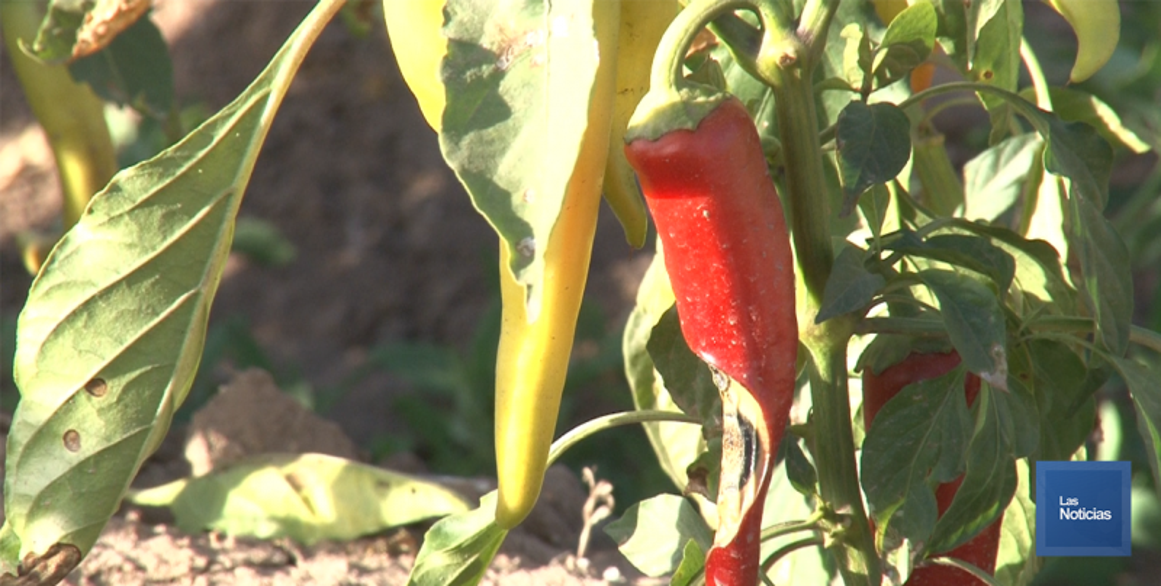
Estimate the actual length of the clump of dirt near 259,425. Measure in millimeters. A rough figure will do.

57

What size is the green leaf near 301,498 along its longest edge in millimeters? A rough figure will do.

118

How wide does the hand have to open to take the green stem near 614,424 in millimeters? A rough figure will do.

4

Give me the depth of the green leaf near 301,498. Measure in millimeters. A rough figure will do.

648

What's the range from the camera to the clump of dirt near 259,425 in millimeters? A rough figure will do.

701

